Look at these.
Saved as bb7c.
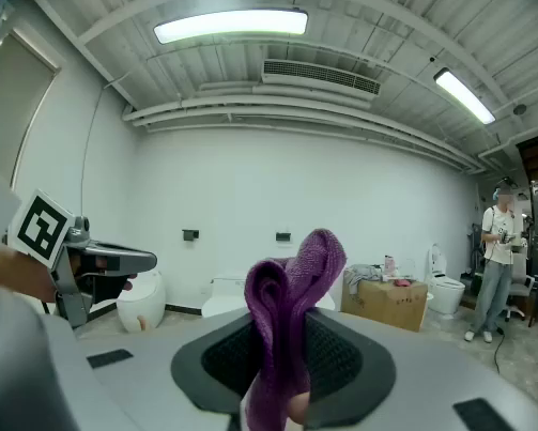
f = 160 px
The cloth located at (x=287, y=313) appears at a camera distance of 0.3 feet.
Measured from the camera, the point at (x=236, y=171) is 6.2 feet away.
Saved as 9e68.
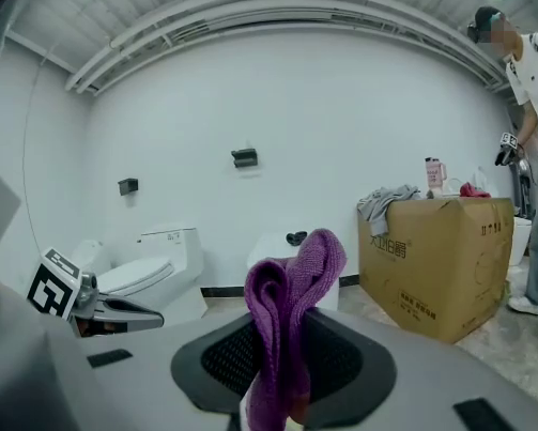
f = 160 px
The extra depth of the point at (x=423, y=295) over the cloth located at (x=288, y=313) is 1.1 feet.
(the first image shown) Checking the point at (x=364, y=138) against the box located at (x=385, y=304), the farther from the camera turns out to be the point at (x=364, y=138).
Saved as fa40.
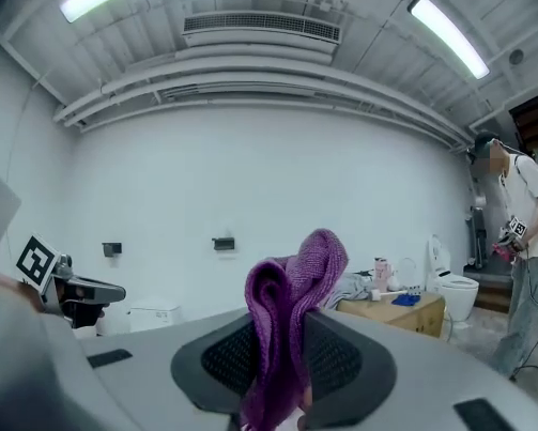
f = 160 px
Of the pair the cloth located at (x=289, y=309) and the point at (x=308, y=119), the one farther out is the point at (x=308, y=119).
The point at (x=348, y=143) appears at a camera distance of 4.9 feet.
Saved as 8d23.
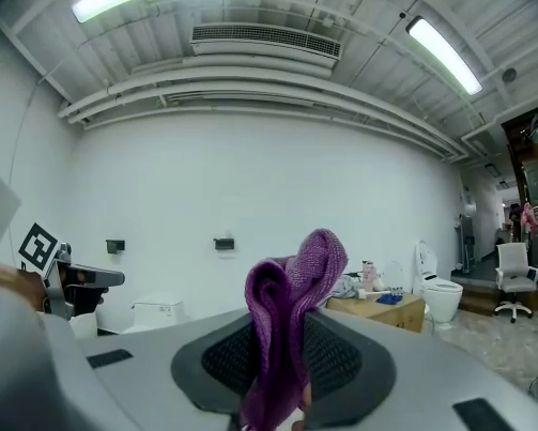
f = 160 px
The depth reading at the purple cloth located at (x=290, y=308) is 0.3 feet.
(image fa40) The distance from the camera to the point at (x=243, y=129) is 4.7 feet.
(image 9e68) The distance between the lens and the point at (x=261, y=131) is 3.7 feet.
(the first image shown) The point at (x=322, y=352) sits 0.2 feet from the camera.
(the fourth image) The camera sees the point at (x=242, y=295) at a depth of 4.3 feet.
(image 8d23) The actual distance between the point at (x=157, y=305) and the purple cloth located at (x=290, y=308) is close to 4.4 feet.
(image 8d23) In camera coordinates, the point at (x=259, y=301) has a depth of 0.3 feet.
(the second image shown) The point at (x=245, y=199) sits 3.8 feet from the camera.
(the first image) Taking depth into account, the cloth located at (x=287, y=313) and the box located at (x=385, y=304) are 4.6 feet apart.
